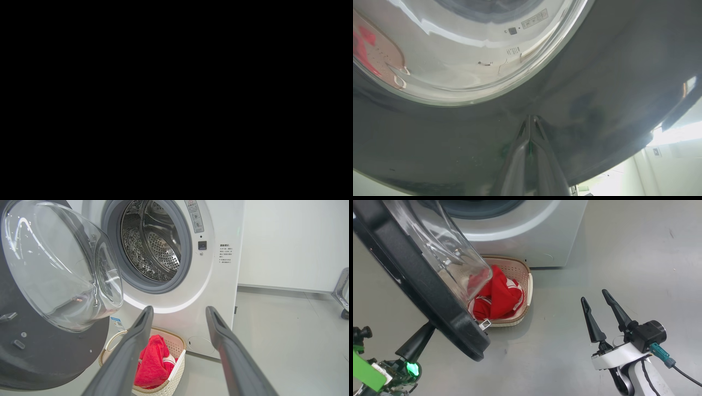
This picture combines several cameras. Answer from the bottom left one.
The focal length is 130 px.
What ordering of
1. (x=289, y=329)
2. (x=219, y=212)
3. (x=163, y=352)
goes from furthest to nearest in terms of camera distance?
(x=289, y=329)
(x=163, y=352)
(x=219, y=212)

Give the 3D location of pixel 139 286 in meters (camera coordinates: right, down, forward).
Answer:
(-0.130, -0.084, 0.496)

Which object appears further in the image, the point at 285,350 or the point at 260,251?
the point at 260,251

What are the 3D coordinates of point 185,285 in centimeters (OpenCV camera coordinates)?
(3.5, -7.2, 42.0)

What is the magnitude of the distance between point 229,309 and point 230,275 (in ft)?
0.34

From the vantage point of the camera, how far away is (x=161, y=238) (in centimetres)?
65.5

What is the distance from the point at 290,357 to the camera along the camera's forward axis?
0.50 m

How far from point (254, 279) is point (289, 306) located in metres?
0.25

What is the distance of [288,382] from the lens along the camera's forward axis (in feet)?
1.42

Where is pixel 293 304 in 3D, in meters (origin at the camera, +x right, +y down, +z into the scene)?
(0.707, -0.028, 0.778)

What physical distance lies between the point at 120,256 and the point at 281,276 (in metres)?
0.89

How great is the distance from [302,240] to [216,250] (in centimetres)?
68.9

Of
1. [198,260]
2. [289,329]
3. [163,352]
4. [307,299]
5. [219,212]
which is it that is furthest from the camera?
[307,299]

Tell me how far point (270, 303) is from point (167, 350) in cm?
71.2

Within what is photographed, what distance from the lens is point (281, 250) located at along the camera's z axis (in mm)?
718

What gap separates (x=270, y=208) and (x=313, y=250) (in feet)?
1.03

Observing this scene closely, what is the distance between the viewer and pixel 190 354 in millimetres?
581

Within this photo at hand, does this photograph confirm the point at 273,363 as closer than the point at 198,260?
No

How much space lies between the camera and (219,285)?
1.191 ft

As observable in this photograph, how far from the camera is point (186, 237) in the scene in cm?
34.6

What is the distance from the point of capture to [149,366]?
42.0cm

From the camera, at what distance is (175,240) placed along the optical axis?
0.64 m

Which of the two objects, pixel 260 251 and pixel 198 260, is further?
pixel 260 251
